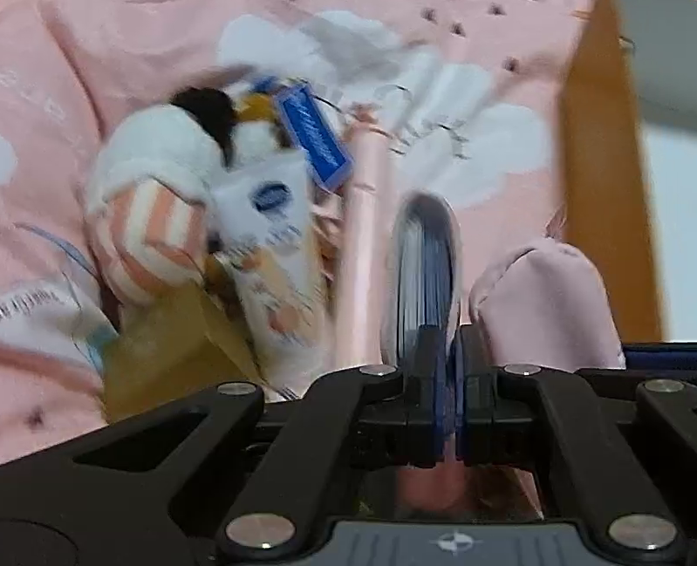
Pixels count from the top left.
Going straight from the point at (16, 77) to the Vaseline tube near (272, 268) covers 0.192 meters.
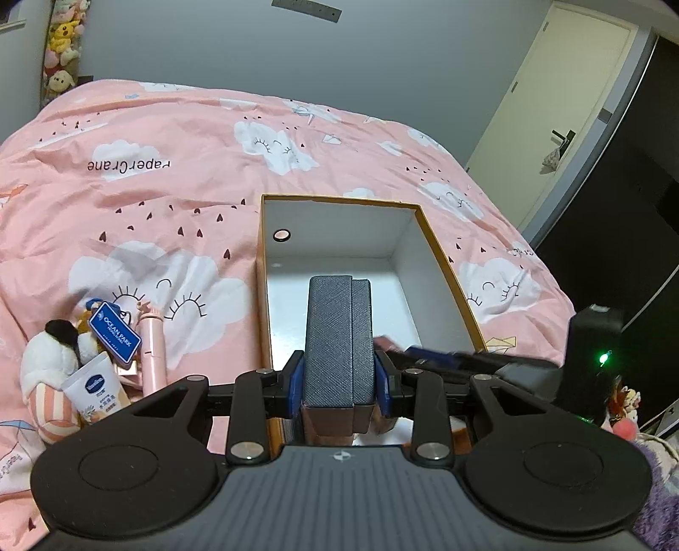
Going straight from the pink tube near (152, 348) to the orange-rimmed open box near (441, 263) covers 0.355 meters.
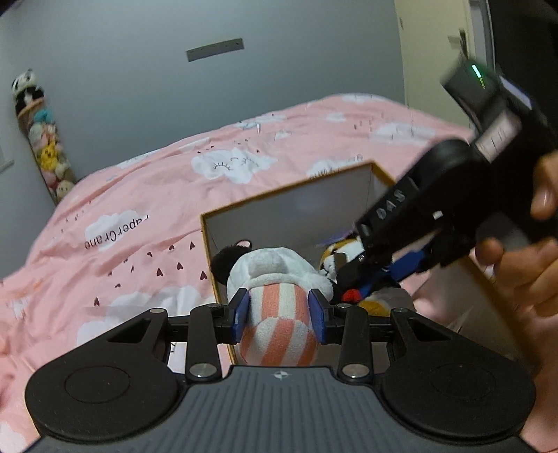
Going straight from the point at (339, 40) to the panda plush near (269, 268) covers 2.300 meters.
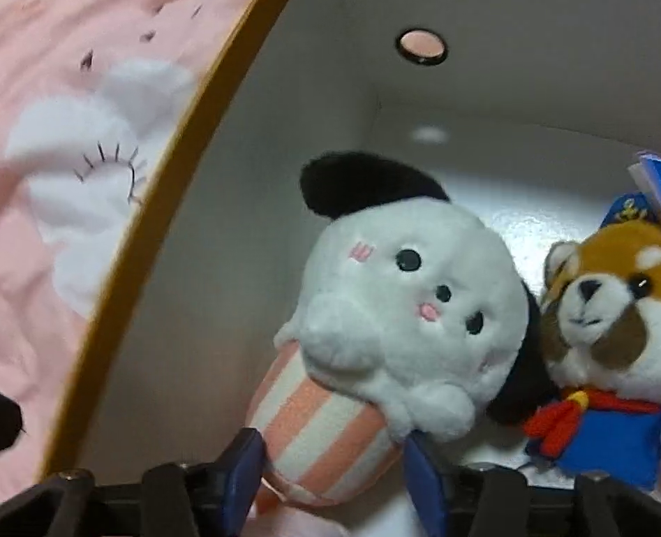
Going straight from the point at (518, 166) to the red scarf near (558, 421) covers 0.128 meters.
